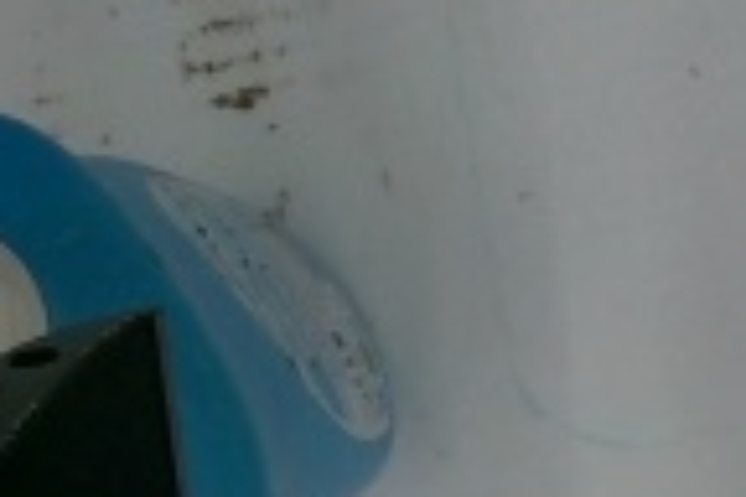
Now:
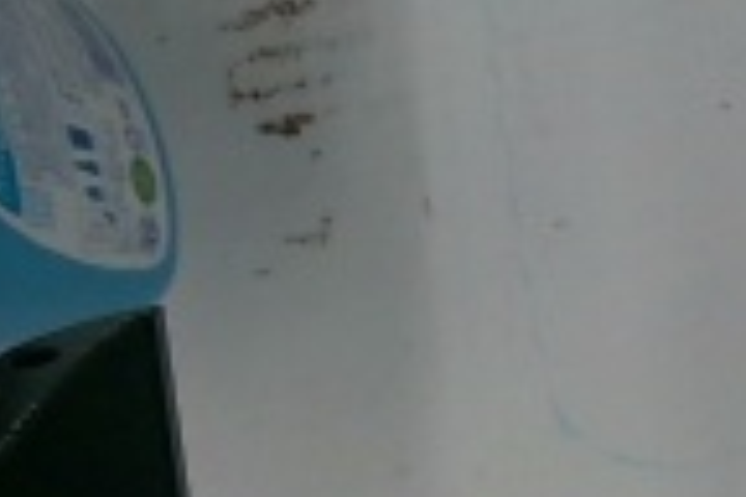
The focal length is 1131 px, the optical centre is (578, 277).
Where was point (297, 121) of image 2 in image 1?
[252, 94]
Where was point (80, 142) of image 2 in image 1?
moved
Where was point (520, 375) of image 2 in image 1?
[485, 353]
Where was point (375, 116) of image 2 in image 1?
[332, 88]
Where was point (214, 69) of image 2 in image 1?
[167, 42]
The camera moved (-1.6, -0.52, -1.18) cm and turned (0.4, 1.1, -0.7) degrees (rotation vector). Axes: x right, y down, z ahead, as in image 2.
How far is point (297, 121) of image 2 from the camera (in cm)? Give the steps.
Match in image 1: (252, 94)
Lens distortion: small
Without the rotation = (252, 94) rotated by (-0.4, -1.1, 0.7) degrees = (231, 97)
Parallax in x = 231 - 297 = -66 px
Pixels from centre = 231 - 578 = -347 px
Depth = (focal length · move right - pixels from centre · move ahead) / parallax = (1131 · (-1.6) - (-347) · (-1.18)) / (-66) = (-1809.6 - 409.46) / (-66) = -2219.06 / (-66) = 33.6 cm
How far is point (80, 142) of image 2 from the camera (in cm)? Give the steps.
Match in image 1: it moved, so can't triangulate
Estimated depth ≈ 22.1 cm
